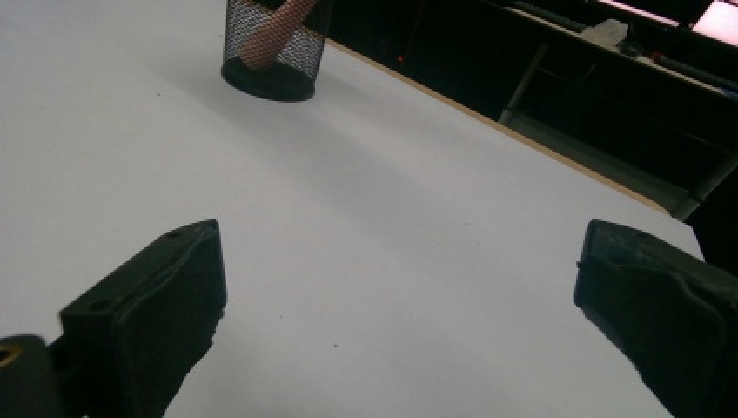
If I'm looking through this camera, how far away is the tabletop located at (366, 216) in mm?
roughly 225mm
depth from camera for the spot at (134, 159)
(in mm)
roughly 203mm
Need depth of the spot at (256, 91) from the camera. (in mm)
roughly 310mm
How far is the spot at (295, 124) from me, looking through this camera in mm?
roughly 291mm
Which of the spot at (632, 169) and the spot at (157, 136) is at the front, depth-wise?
the spot at (157, 136)
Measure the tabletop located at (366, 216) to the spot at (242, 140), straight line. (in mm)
roughly 100mm
